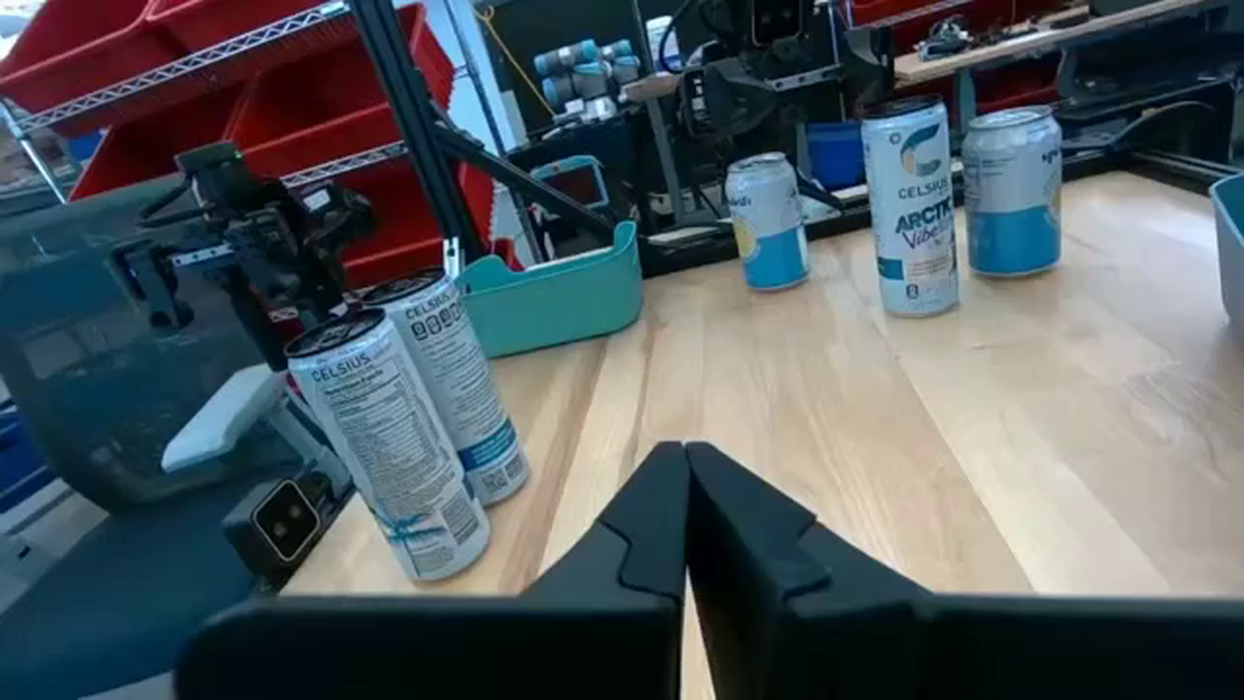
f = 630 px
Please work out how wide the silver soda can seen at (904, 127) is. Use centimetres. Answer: 5.8
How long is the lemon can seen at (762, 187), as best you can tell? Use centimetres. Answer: 12.9
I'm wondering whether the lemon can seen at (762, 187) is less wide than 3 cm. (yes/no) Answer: No
